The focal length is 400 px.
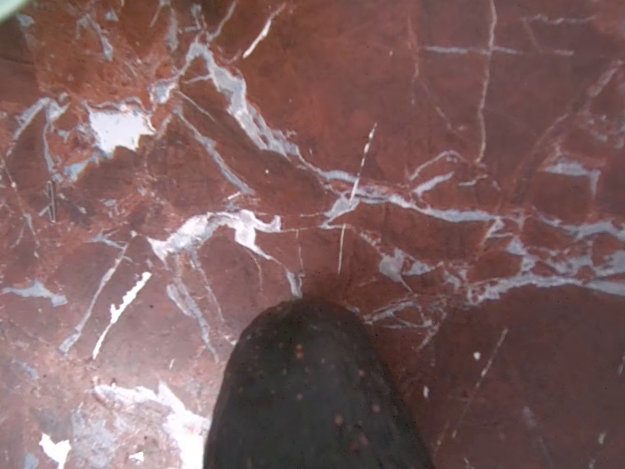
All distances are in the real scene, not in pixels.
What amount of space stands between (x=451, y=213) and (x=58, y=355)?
0.13m

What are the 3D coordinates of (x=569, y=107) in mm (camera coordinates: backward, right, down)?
(-121, 78, -36)

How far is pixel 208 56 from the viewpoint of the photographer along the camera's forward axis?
13.3cm

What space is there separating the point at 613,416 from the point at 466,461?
46mm

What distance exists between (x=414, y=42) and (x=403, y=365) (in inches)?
3.68

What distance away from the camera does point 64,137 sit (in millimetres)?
136

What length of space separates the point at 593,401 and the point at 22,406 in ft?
0.59

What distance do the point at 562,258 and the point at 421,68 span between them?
69mm

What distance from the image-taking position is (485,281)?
120 millimetres

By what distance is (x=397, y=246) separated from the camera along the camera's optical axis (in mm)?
123

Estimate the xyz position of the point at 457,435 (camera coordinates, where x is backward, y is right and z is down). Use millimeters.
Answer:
(-118, 45, 58)

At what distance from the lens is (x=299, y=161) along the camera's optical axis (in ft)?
0.42

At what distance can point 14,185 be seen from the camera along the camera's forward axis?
137 mm

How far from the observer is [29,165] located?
5.39 inches

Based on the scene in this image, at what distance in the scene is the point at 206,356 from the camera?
127 mm

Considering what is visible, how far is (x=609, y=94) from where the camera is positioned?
0.12 metres

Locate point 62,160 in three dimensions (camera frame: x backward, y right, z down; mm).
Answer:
(-136, -81, -22)

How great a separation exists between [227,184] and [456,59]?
80 mm
